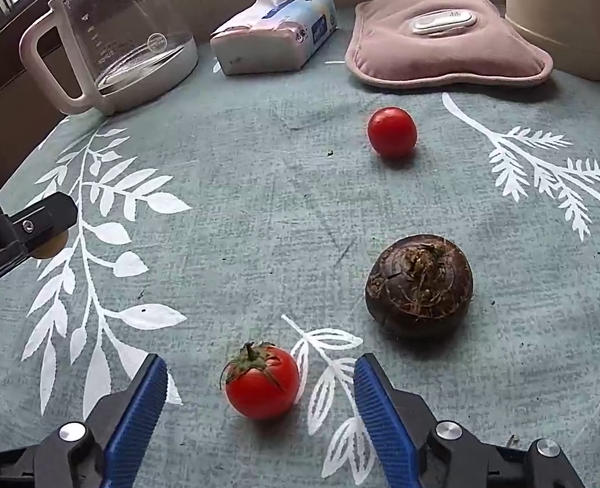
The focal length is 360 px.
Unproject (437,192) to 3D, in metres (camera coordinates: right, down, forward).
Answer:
(0.072, -0.027, 0.177)

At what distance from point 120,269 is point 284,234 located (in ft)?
0.33

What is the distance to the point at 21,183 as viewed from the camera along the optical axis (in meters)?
0.31

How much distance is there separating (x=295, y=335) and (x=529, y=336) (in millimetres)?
97

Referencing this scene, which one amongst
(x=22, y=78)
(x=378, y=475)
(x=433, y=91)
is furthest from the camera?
(x=22, y=78)

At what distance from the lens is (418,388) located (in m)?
0.12

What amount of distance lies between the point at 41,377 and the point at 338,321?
0.544 ft

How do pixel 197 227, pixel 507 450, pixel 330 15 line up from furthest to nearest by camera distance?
1. pixel 330 15
2. pixel 197 227
3. pixel 507 450

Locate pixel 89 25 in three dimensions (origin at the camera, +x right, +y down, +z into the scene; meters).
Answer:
(-0.228, -0.258, 0.305)

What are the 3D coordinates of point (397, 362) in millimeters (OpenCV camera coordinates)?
(37, 44, 127)

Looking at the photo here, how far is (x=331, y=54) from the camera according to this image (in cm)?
32.4

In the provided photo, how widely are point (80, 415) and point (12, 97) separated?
0.77 meters

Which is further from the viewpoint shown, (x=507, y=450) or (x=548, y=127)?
(x=548, y=127)

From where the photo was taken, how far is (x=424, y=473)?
0.208 feet

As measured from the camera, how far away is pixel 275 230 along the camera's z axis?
0.19 meters

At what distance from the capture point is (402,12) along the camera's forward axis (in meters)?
0.28

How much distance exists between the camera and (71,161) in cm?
30.9

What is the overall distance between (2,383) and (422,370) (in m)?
0.23

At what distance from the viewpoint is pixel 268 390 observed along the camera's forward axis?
0.11m

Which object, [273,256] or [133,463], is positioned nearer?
[133,463]

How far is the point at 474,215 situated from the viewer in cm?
16.0

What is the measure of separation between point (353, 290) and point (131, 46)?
384 mm
